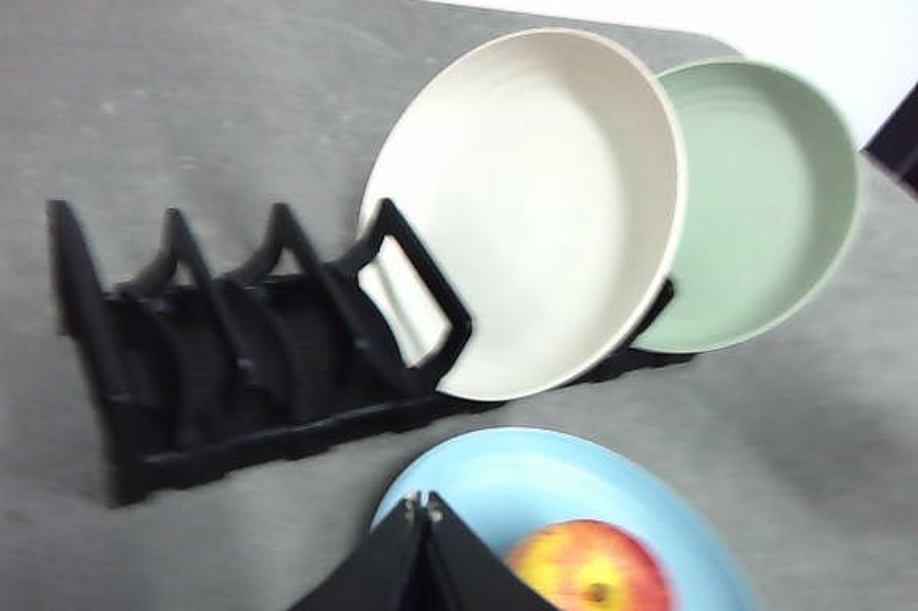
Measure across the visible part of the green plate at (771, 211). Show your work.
Real span ~ 17.9 cm
Edge pixels: (742, 340), (765, 65)
Span in pixels = sqrt((765 - 742)**2 + (340 - 65)**2) = 276 px
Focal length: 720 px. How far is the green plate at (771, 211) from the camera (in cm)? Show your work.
Depth = focal length * real span / span in pixels = 720 * 17.9 / 276 = 46.7 cm
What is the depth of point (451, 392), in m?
0.392
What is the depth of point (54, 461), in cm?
33.3
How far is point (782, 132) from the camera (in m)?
0.465
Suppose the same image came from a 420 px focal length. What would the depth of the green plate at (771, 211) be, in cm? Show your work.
Depth = focal length * real span / span in pixels = 420 * 17.9 / 276 = 27.2 cm
